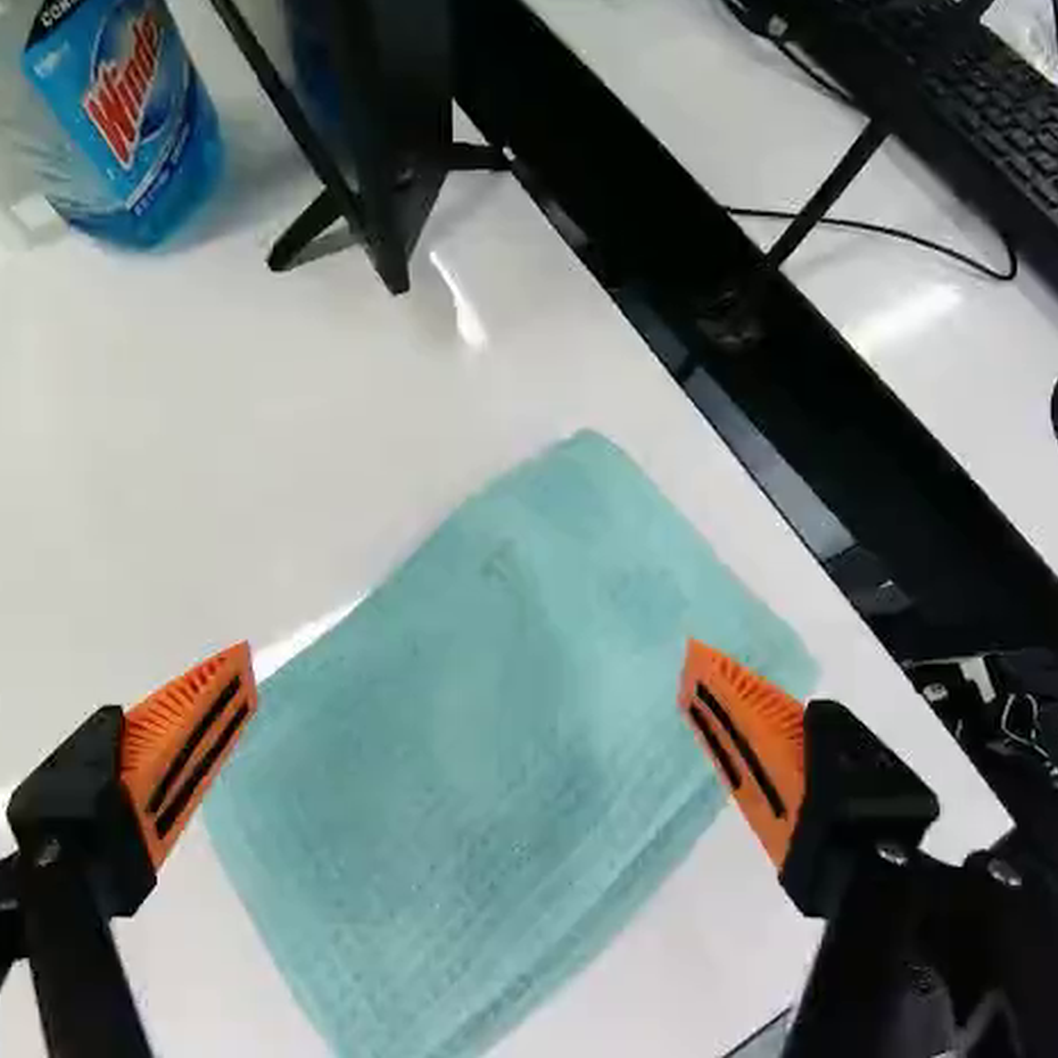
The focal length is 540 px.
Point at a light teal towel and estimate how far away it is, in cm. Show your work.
Pixel: (467, 783)
Endpoints: (275, 959), (715, 560)
Span in the image = √((715 - 275)² + (959 - 560)²) = 594 px
Real span ≈ 24.9 cm
Depth = focal length × real span / span in the image = 540 × 24.9 / 594 = 22.6 cm
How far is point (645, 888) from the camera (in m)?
0.220
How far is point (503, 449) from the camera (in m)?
0.279
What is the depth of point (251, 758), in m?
0.234
